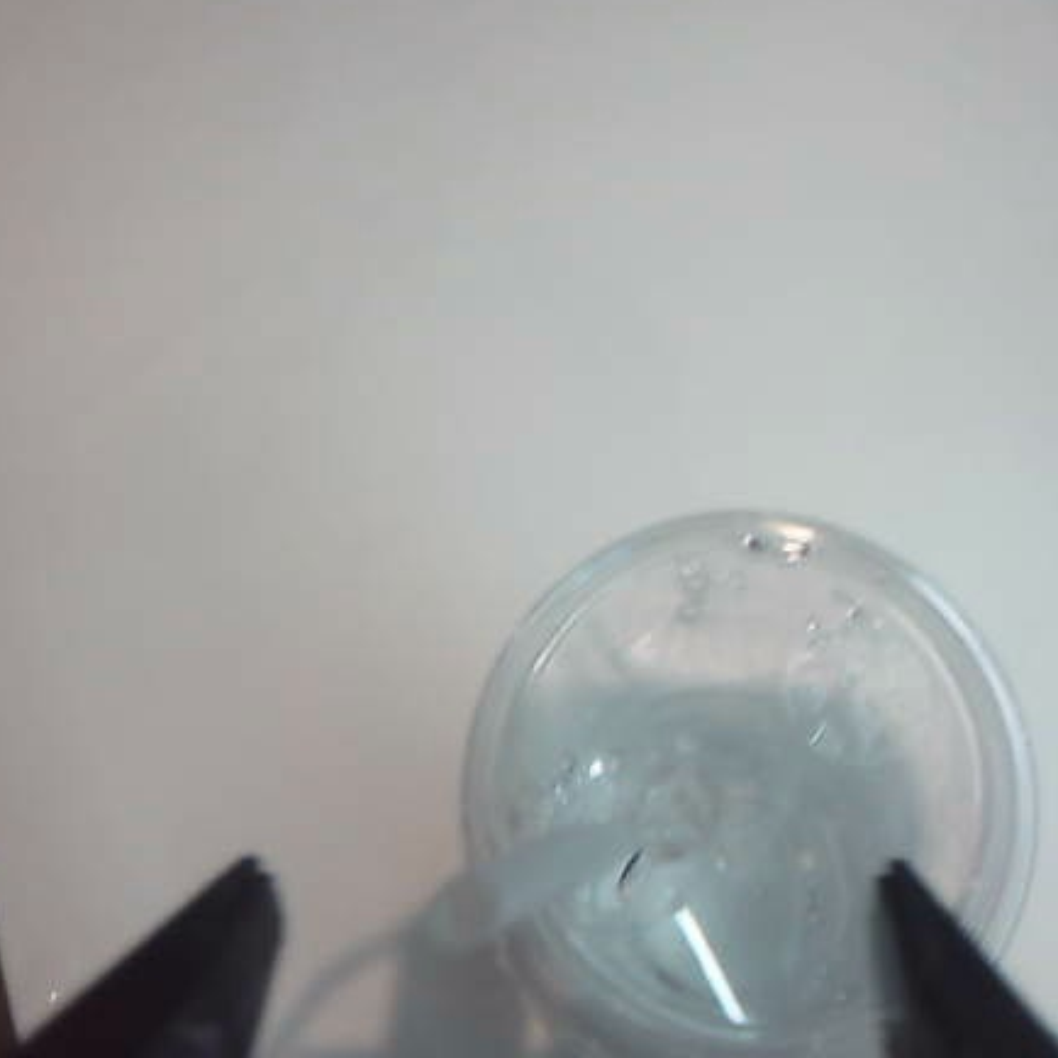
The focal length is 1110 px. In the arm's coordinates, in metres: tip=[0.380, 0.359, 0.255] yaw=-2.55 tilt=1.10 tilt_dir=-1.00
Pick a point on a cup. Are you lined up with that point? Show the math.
Cup: pixel (747, 781)
Going straight down, the gripper lands at: (596, 1001)
Error right in the picture ≈ 0.022 m
Error up in the picture ≈ 0.032 m
Picture right, in the arm's axes = (cos(yaw), sin(yaw)) = (cos(-2.55), sin(-2.55)) = (-0.830, -0.558)
Picture up, in the arm's axes = (-sin(yaw), cos(yaw)) = (0.558, -0.830)
Move = error right × picture right + error up × picture up = 0.022 × (-0.830, -0.558) + 0.032 × (0.558, -0.830) = (0.000, -0.039) m
New position = tip + move = (0.380, 0.359) + (0.000, -0.039) = (0.380, 0.320) m
Length of the move = √(0.000² + (-0.039)²) = 0.039 m
Lined up (within 0.02 m)? 0.039 ≥ 0.02, so no
